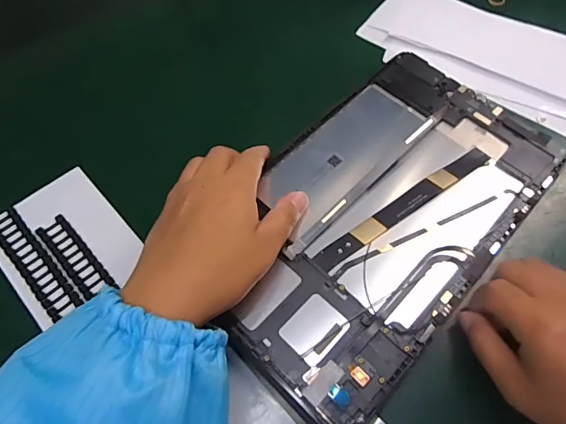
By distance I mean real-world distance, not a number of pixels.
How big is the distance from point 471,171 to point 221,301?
0.185 m

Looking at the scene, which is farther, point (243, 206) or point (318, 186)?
point (318, 186)

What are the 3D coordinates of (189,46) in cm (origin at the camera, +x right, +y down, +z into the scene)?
(-17.9, -32.5, 86.3)

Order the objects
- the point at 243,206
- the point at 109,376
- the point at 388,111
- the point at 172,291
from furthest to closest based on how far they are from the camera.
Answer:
the point at 388,111
the point at 243,206
the point at 172,291
the point at 109,376

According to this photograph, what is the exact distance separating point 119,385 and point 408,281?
0.523 ft

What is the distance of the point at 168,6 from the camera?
2.721ft

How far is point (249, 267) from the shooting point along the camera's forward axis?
236 millimetres

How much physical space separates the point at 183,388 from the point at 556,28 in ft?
1.416

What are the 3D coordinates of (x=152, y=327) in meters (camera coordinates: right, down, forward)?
(-0.057, 0.051, 0.204)

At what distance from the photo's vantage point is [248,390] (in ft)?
0.850

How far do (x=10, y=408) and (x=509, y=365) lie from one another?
22.6 centimetres

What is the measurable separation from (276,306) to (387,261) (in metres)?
0.072

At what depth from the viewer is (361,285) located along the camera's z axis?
0.256m

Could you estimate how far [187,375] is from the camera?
0.673 ft

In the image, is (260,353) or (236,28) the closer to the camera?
(260,353)

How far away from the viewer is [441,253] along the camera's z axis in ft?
0.859

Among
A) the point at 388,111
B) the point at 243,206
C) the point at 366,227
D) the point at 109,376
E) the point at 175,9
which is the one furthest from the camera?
the point at 175,9

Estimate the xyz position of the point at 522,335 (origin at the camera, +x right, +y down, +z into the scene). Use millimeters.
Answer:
(119, 61, 208)

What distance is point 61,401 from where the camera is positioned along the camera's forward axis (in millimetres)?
187

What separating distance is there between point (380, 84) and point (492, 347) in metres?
0.200

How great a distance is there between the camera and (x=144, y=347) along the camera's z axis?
0.658 ft

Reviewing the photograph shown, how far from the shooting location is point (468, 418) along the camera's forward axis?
246 millimetres
